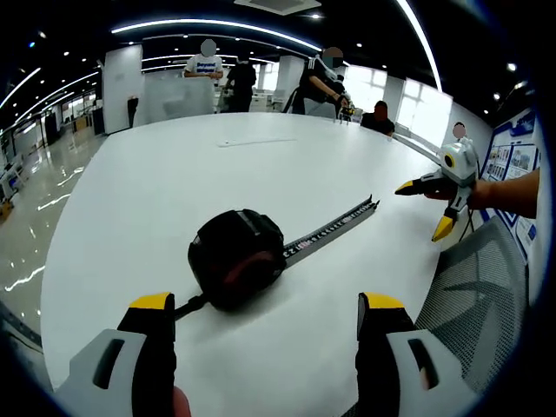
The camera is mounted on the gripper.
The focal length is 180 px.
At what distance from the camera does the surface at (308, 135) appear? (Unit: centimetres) 73.6 cm
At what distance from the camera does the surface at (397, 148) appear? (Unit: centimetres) 106.0 cm
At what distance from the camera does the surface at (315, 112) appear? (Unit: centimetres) 138.7 cm
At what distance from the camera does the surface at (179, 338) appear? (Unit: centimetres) 12.3 cm
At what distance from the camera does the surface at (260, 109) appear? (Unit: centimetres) 399.4 cm
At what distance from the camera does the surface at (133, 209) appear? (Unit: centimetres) 24.4 cm
